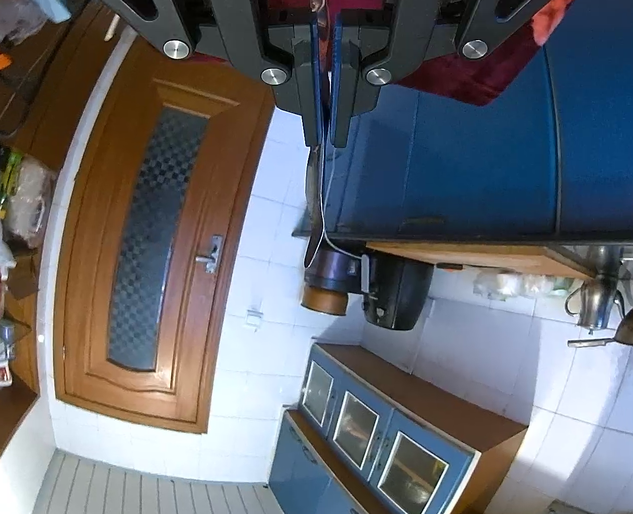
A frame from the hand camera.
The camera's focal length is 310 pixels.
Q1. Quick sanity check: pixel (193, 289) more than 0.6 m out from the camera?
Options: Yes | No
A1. Yes

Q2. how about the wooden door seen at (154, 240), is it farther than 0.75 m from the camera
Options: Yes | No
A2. Yes

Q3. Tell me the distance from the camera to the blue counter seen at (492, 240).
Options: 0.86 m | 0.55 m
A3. 0.55 m

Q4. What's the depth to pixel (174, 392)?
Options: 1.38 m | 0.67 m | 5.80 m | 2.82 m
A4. 1.38 m

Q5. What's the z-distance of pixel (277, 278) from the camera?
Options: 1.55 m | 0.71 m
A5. 1.55 m

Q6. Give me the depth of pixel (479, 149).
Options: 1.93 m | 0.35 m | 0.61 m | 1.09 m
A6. 0.61 m

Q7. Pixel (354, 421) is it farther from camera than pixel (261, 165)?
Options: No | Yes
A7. No

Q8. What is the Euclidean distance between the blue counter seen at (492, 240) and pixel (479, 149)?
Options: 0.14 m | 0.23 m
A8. 0.23 m

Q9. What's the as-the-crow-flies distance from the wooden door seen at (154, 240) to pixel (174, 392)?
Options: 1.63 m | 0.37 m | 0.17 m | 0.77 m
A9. 0.77 m

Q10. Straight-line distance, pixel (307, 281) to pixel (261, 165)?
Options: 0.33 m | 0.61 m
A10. 0.61 m

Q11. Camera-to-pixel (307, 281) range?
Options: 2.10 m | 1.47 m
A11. 1.47 m

